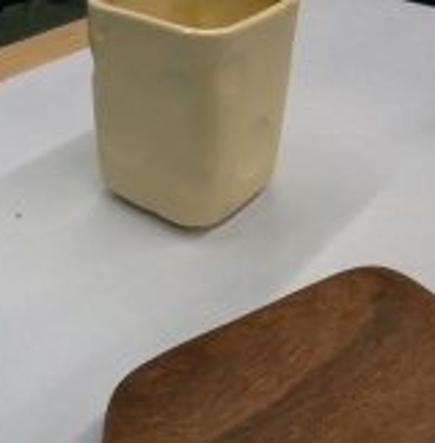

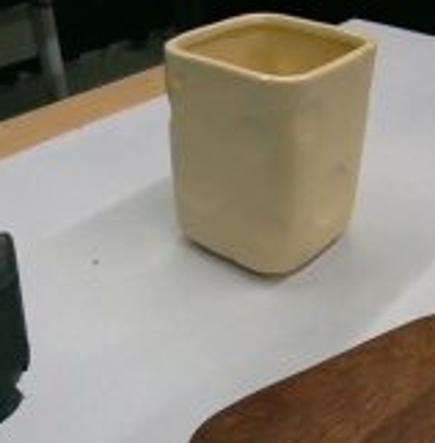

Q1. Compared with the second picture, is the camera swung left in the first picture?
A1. no

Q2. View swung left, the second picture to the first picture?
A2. no

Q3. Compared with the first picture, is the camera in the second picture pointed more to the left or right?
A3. left

